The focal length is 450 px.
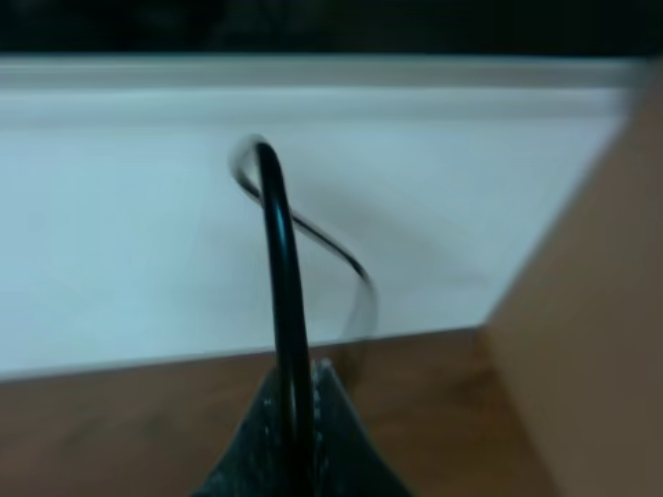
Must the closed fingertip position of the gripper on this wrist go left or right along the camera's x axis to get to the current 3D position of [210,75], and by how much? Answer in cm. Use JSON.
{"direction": "left", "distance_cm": 8.1}

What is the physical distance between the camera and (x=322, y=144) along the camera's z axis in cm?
37.6

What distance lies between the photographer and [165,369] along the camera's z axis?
0.558 m

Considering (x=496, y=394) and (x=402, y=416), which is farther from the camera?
(x=496, y=394)

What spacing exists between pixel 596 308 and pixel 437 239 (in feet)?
0.560

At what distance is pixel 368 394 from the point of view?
58.1 cm

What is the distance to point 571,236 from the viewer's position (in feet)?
1.651

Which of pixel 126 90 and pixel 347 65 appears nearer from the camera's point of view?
pixel 126 90

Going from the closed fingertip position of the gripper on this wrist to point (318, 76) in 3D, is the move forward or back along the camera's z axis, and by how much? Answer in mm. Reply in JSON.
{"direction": "forward", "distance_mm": 254}

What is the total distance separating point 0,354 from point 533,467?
0.631 metres

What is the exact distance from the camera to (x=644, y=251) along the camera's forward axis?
423mm

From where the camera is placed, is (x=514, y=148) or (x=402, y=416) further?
(x=402, y=416)

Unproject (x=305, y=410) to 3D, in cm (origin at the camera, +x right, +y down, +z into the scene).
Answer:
(-0.5, 2.8, 7.8)

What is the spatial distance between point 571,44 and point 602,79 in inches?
1.77

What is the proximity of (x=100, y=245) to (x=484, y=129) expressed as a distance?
0.361 m

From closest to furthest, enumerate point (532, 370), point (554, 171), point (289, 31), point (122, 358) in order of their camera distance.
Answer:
point (289, 31)
point (554, 171)
point (122, 358)
point (532, 370)

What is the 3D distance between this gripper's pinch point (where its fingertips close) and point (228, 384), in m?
0.499

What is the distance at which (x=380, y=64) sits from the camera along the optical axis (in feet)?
1.196

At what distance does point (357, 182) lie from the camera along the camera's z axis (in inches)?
16.44

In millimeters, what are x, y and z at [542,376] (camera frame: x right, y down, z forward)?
(254, 156, 571)

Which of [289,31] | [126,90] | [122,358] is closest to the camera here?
[126,90]

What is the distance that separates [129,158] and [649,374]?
492 millimetres

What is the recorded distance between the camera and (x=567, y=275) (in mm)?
516

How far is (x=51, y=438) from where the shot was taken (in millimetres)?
482

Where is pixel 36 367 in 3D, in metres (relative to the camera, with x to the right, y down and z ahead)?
(-0.355, 0.144, 0.505)

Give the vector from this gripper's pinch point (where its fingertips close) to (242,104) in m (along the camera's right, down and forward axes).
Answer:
(-0.059, -0.144, 0.240)

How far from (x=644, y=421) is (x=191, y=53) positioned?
514mm
